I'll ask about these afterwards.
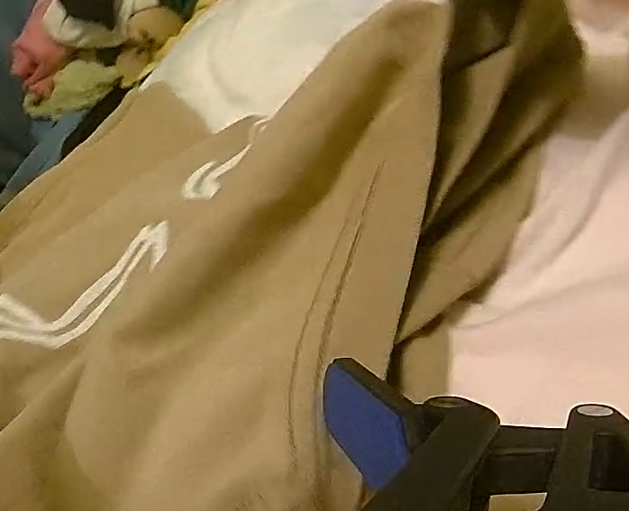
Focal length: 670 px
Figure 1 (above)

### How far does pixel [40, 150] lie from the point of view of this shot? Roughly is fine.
119 centimeters.

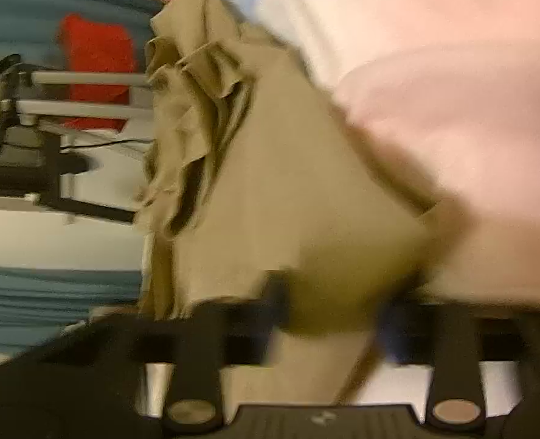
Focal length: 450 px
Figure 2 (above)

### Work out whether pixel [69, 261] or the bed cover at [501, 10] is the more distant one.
Pixel [69, 261].

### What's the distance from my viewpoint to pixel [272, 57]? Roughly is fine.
22 centimeters.

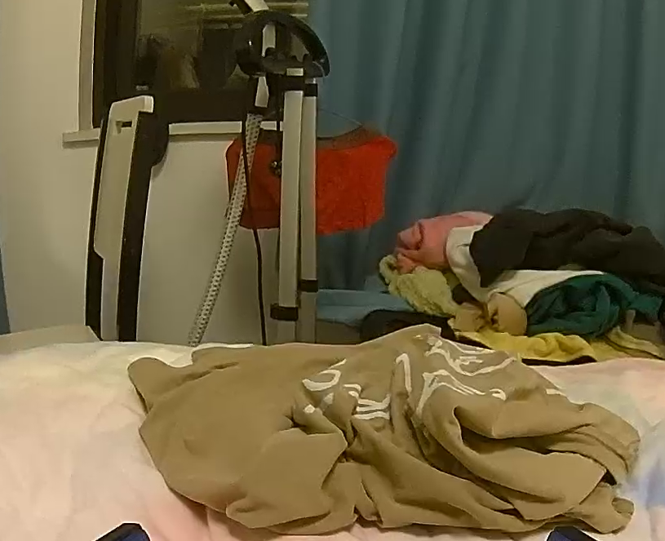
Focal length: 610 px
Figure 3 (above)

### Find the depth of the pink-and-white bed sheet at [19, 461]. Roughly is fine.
39 centimeters.

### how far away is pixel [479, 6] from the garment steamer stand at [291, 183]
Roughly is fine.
81 centimeters.

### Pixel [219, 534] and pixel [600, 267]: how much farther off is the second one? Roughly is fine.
83 centimeters.

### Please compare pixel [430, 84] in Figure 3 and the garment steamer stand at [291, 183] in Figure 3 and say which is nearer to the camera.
The garment steamer stand at [291, 183] in Figure 3.

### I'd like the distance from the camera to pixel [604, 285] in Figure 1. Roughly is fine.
19 centimeters.

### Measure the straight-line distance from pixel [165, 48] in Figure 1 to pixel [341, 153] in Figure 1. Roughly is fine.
93 centimeters.

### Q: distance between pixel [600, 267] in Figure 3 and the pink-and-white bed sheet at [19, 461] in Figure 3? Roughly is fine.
111 centimeters.

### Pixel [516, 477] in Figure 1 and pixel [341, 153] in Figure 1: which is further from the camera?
Pixel [341, 153] in Figure 1.

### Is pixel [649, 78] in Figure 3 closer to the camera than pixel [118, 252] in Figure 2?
Yep.

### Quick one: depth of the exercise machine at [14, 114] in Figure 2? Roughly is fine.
90 centimeters.

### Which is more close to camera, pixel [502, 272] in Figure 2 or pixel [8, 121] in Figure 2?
Pixel [502, 272] in Figure 2.

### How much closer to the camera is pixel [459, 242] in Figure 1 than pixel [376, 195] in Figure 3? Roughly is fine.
98 centimeters.

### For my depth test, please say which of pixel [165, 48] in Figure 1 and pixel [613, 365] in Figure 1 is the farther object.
Pixel [165, 48] in Figure 1.

